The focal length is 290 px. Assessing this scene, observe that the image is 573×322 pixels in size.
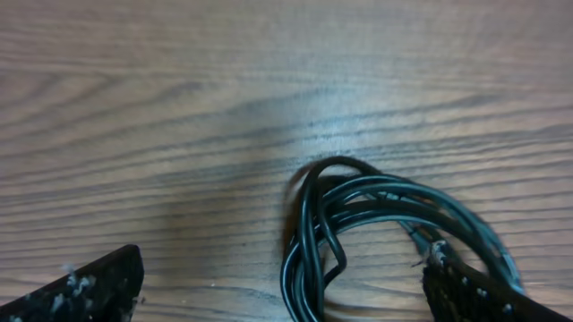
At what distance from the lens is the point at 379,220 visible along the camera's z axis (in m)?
0.171

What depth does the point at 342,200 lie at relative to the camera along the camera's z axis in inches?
6.75

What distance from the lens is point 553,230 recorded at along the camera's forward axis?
18.3 cm

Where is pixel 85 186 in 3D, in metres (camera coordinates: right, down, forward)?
(-0.123, 0.015, 0.175)

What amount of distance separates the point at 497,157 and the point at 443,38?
8.3 cm

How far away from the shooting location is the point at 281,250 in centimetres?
17.8

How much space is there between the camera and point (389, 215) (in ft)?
0.559

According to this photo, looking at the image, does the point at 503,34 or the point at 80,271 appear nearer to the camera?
the point at 80,271

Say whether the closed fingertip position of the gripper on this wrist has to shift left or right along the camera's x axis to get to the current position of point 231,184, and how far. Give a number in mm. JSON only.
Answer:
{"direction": "left", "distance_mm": 33}

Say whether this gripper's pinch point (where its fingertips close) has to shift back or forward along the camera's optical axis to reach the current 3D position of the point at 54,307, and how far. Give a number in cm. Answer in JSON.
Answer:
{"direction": "back", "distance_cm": 3.4}

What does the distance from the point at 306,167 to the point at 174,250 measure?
95 mm

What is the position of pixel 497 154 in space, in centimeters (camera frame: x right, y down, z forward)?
(13.3, -0.5, 18.3)

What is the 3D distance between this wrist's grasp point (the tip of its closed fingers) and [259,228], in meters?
0.084

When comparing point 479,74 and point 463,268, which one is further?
point 479,74

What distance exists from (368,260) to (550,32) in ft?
0.613

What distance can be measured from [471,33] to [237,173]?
0.173 meters

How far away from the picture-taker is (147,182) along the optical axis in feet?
0.579

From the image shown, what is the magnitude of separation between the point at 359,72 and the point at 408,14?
50mm

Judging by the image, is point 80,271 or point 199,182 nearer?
point 80,271

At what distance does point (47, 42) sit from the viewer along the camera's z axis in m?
0.177

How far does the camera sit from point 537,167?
0.601 feet

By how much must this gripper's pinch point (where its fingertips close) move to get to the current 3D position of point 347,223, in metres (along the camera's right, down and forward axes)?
(0.036, 0.002, 0.075)

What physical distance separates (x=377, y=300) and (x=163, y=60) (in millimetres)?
198

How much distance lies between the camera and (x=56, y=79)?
0.176 metres

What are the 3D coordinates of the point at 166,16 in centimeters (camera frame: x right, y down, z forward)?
(-7.5, -9.0, 17.9)
